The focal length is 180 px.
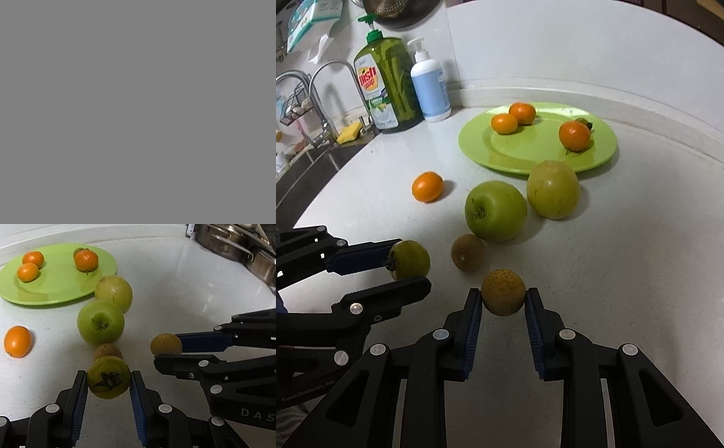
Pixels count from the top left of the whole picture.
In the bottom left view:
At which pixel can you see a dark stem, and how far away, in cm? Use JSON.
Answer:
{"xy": [109, 376], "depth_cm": 10.6}

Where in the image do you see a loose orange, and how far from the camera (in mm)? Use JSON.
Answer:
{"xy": [18, 340], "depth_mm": 151}

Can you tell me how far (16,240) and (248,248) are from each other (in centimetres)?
68.9

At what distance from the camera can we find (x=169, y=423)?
0.238 ft

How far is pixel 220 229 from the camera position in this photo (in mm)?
433

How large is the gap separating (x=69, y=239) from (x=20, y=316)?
26.6 cm

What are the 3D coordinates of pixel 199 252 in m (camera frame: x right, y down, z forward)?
(0.204, -0.255, 0.489)

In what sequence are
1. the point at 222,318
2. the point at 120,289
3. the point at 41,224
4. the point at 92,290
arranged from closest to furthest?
1. the point at 120,289
2. the point at 92,290
3. the point at 222,318
4. the point at 41,224

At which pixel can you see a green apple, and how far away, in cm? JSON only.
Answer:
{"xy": [100, 322], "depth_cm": 16.9}

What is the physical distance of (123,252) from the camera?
0.386m

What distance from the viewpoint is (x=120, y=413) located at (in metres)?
0.150

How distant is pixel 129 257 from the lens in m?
0.371

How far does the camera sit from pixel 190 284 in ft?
1.087

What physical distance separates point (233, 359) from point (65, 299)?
0.240 m

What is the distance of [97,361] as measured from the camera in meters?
0.113

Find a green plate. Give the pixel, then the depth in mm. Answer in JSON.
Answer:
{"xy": [53, 292], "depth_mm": 237}

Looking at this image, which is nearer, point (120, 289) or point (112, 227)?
point (120, 289)

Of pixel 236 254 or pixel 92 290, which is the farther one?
pixel 236 254

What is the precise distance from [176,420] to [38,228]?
44.3cm

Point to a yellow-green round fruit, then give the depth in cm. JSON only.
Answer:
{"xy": [114, 292], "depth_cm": 20.5}

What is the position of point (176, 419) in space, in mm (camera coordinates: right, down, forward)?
(19, 39, 75)

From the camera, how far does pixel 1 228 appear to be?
0.244m
